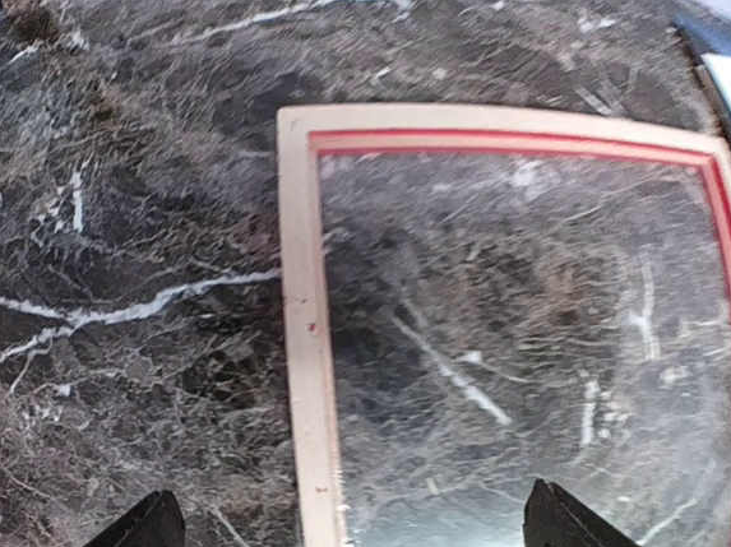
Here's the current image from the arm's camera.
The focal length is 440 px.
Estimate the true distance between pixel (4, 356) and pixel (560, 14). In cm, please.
About 45.6 centimeters.
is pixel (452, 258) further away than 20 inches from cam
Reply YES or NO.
NO.
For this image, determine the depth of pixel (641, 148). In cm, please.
About 26.5 centimeters.
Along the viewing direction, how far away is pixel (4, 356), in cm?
About 19.0 centimeters.
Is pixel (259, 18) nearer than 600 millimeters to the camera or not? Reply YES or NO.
YES.
